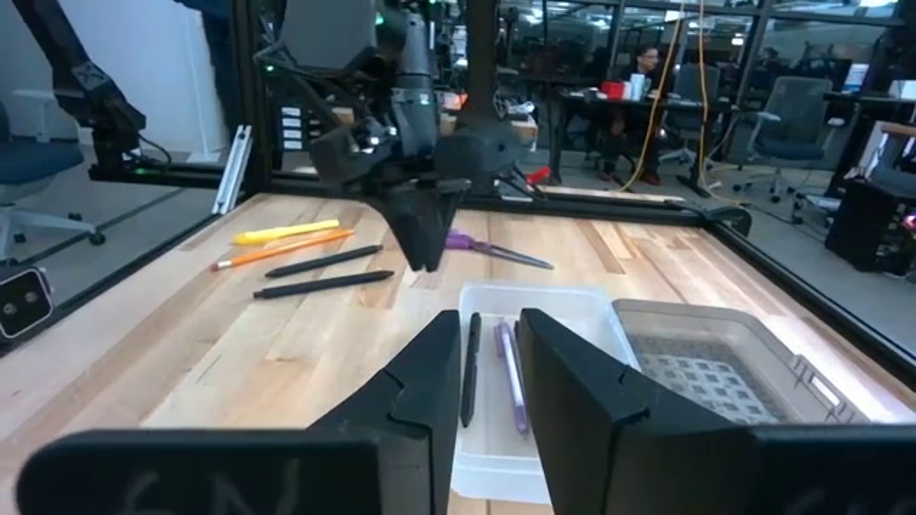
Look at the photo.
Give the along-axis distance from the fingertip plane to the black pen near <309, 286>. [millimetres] 325
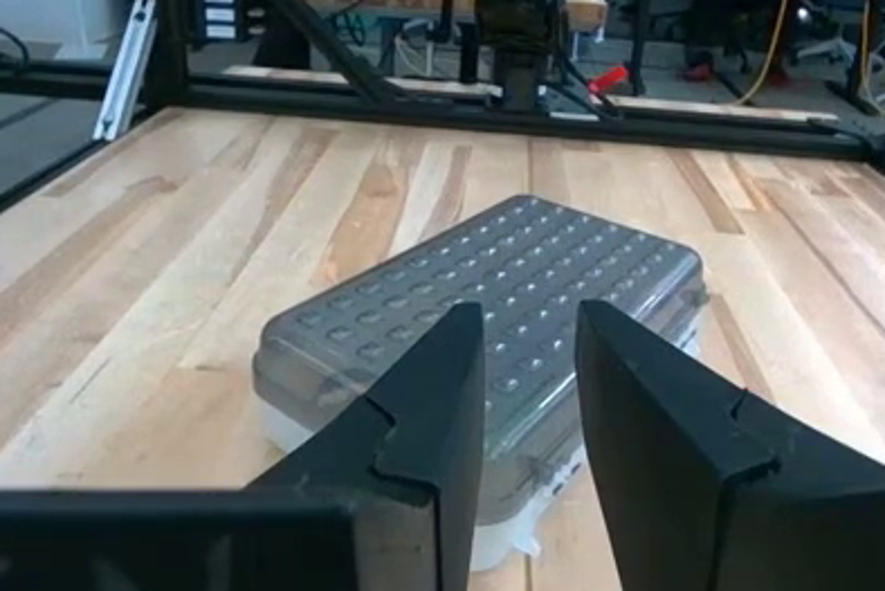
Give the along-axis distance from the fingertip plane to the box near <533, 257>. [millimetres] 250
